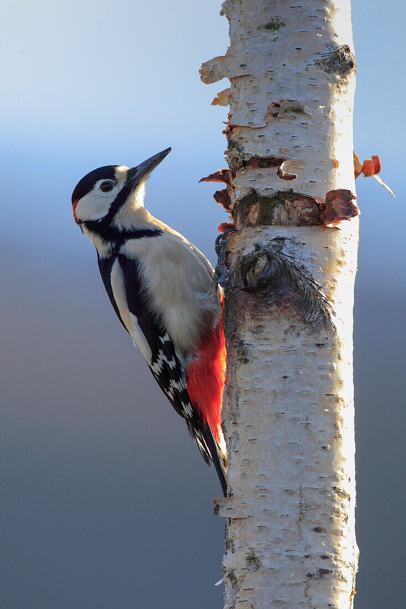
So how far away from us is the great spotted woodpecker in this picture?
Approx. 0.453 m.
